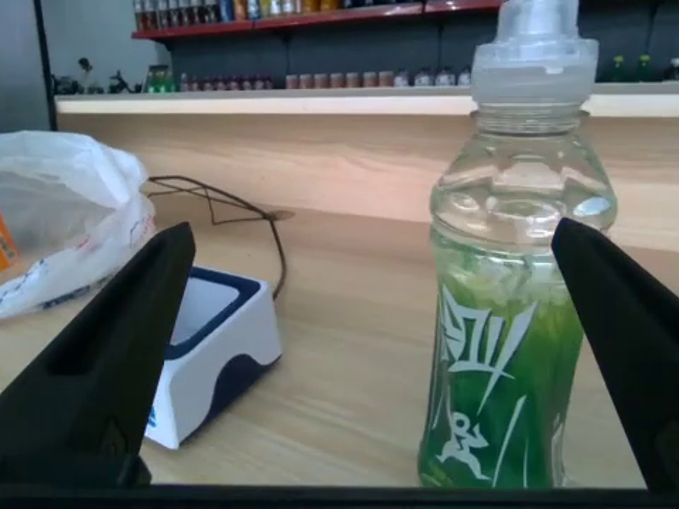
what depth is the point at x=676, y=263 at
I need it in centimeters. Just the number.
45.6
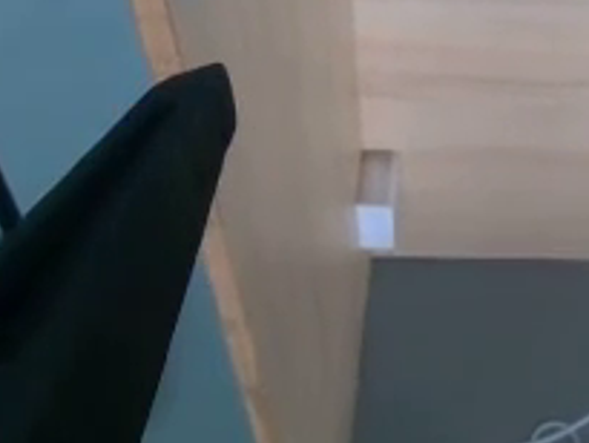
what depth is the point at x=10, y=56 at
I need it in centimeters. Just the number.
141.0
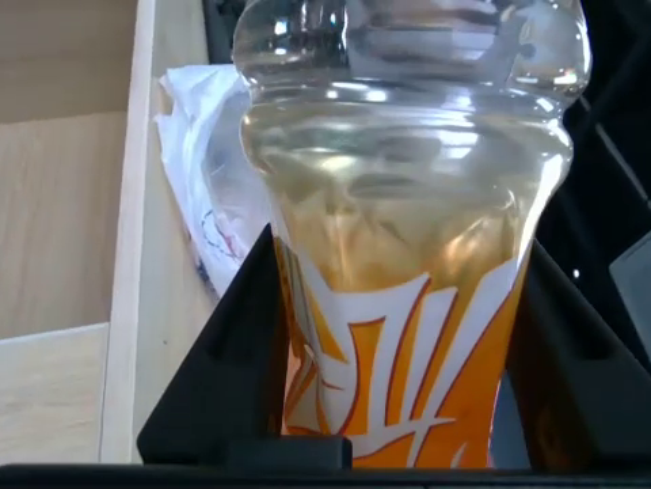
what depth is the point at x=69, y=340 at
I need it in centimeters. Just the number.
30.5
